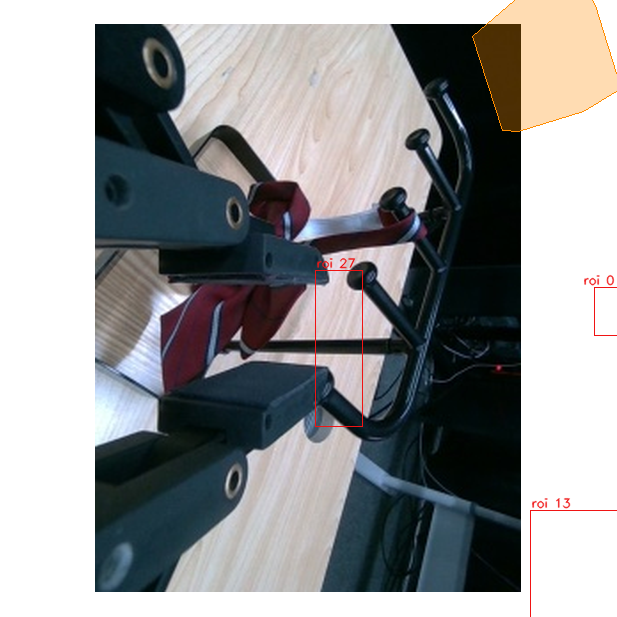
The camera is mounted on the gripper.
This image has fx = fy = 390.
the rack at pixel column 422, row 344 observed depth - 17.0 cm
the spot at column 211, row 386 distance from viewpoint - 8.7 cm
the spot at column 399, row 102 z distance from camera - 56.2 cm
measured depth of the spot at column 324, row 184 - 42.6 cm
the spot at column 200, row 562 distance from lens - 29.9 cm
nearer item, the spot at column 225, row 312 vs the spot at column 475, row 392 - The spot at column 225, row 312
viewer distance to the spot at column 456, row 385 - 184.1 cm
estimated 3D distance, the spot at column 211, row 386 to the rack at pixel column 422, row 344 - 10.9 cm
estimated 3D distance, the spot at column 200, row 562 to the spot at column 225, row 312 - 21.2 cm
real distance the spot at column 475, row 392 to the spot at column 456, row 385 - 9.7 cm
